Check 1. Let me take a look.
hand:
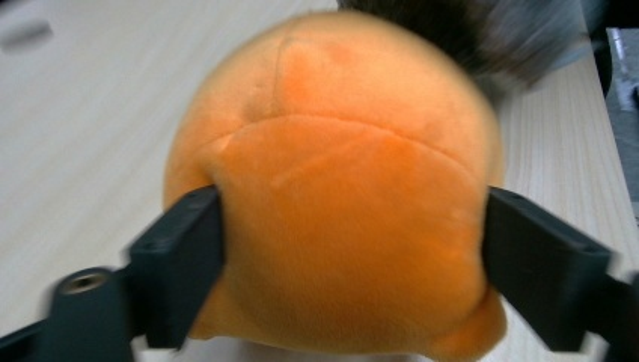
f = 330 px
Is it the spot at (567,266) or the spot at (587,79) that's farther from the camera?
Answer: The spot at (587,79)
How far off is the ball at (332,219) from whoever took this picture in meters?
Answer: Approx. 0.077 m
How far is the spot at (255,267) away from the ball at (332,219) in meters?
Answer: Approx. 0.024 m
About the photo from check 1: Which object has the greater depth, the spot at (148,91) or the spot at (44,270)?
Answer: The spot at (148,91)
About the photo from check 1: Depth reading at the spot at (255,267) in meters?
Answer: Approx. 0.083 m
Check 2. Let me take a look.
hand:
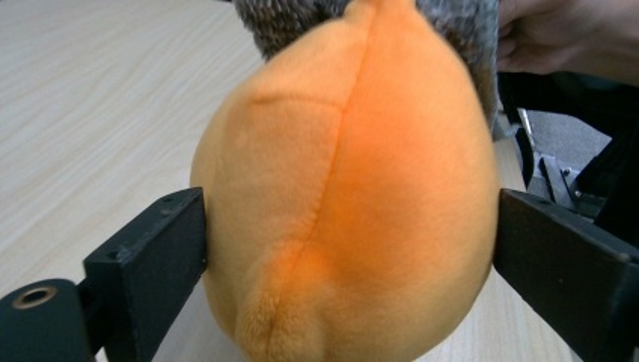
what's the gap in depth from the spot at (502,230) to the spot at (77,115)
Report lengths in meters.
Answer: Approx. 0.162 m
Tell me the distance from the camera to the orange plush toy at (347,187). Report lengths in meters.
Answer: Approx. 0.069 m
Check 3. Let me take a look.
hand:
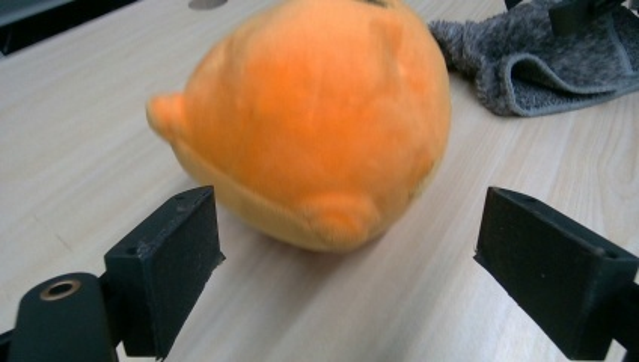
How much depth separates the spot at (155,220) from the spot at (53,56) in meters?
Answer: Approx. 0.264 m
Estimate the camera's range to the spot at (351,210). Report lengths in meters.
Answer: Approx. 0.123 m
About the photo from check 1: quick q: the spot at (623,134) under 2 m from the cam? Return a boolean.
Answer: True
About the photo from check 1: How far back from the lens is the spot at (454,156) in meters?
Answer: Approx. 0.079 m
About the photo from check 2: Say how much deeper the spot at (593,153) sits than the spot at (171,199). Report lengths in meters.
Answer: Approx. 1.298 m
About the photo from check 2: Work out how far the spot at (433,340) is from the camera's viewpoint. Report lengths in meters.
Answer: Approx. 0.075 m
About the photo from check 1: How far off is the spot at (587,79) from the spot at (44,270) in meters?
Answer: Approx. 0.366 m
